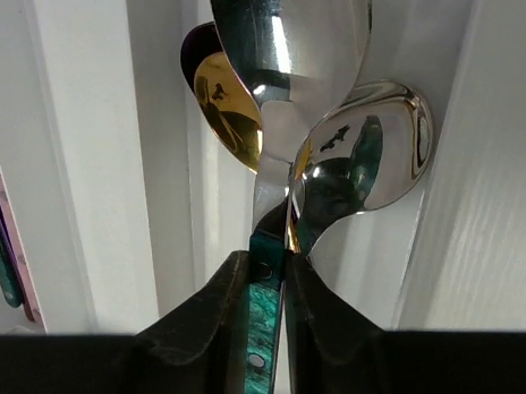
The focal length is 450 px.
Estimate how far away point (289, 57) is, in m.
0.121
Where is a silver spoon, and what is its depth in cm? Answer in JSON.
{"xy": [365, 155], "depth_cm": 14.3}
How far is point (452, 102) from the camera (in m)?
0.144
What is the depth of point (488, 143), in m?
0.146
